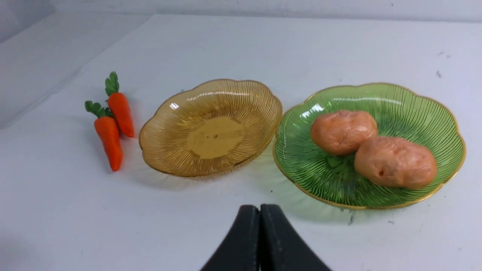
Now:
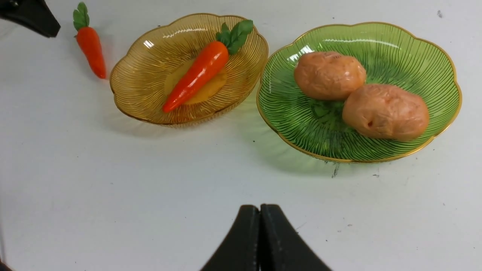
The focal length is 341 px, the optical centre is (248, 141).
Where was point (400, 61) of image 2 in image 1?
[405, 116]
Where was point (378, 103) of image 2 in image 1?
[386, 154]
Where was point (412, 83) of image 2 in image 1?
[418, 136]
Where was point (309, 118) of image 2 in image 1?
[323, 169]
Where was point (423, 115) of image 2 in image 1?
[431, 164]
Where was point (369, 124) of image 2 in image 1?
[380, 173]
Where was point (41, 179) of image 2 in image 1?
[70, 231]
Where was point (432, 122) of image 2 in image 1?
[440, 170]
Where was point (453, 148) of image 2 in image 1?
[463, 195]
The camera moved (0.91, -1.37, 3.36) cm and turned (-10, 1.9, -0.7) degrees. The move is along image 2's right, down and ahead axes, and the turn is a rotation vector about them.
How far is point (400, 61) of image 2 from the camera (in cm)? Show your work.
Same point in image 1: (405, 116)
Lens distortion: small
Corrected for the turn = (405, 116) rotated by (10, -1.9, 0.7) degrees = (396, 57)
Parallax in x = 396 - 400 = -4 px, too small to triangulate
Depth by eye: about 48.4 cm
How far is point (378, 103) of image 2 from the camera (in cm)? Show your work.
Same point in image 1: (386, 154)
Lens distortion: small
Corrected for the turn = (386, 154) rotated by (10, -1.9, 0.7) degrees = (374, 96)
Parallax in y = 96 - 103 = -7 px, too small to triangulate
Depth by eye: about 38.5 cm
